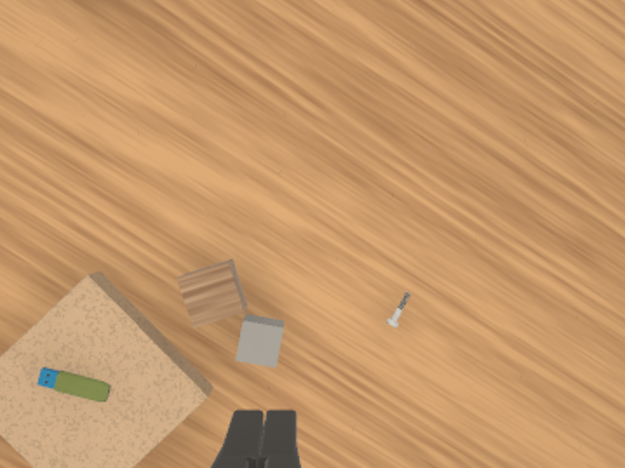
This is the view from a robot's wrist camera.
[request] Any idea how far the block at (213,293) is from the cube at (260,340)?
[reply] Around 4.8 cm
[request] Tell me how far into the scene the block at (213,293) sits, measured from the camera.
[reply] Around 36.2 cm
[request] How far from the camera would you say the bolt at (397,312) is?
[reply] Around 40.0 cm
[request] does the plug at (73,385) exceed 61 cm in distance from the camera
(yes/no)
[reply] No
